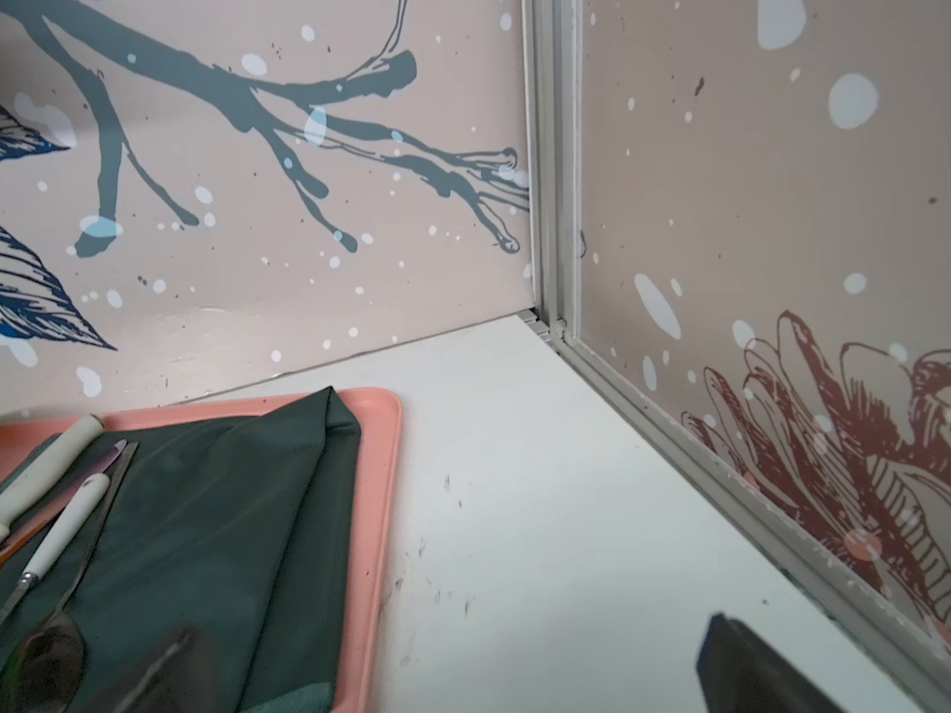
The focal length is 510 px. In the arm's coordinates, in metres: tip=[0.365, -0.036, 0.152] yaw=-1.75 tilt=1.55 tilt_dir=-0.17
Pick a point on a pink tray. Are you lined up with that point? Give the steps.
Pink tray: pixel (376, 500)
Where the gripper would land if lowered vertically: below the picture
Offset right in the picture ≈ -0.062 m
Offset up in the picture ≈ 0.185 m
Picture right, in the arm's axes = (cos(yaw), sin(yaw)) = (cos(-1.75), sin(-1.75)) = (-0.178, -0.984)
Picture up, in the arm's axes = (-sin(yaw), cos(yaw)) = (0.984, -0.178)
Move = offset right × picture right + offset up × picture up = -0.062 × (-0.178, -0.984) + 0.185 × (0.984, -0.178) = (0.193, 0.028) m
New position = tip + move = (0.365, -0.036) + (0.193, 0.028) = (0.558, -0.008) m
Distance to move = √(0.193² + 0.028²) = 0.195 m
Lined up (within 0.02 m)? 0.195 ≥ 0.02, so no
